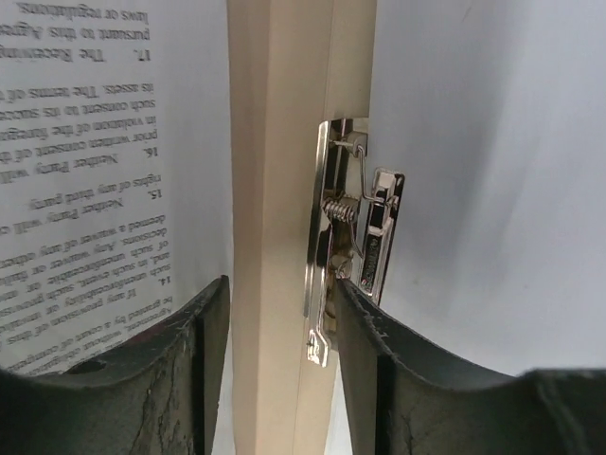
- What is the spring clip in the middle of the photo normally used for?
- It is normally used to hold loose papers in place.
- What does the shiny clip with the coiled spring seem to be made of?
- It seems to be made of metal.
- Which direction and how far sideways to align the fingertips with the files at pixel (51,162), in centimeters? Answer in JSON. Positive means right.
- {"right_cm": -5.8}
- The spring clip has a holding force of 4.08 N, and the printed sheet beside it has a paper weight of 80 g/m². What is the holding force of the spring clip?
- The spring clip has a holding force of 4.08 N.
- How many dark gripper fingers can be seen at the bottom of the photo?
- There are two dark gripper fingers.
